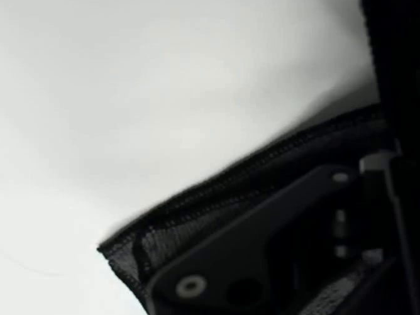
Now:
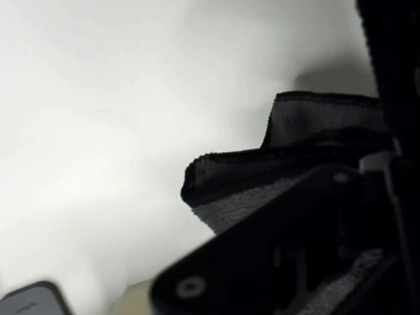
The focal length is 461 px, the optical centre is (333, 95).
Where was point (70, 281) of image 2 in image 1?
out of view
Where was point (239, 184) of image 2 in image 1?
moved
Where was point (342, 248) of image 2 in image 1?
on the gripper
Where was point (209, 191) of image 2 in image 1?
moved
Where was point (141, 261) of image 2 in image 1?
out of view
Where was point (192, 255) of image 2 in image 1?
on the gripper
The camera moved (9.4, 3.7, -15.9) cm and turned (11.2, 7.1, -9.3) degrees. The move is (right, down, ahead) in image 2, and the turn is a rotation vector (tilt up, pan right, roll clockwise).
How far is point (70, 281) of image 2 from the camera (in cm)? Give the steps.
Same point in image 1: out of view, so can't triangulate
Depth ≈ 36.4 cm
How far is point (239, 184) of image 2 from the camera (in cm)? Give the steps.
Same point in image 1: it moved, so can't triangulate
Depth ≈ 18.3 cm
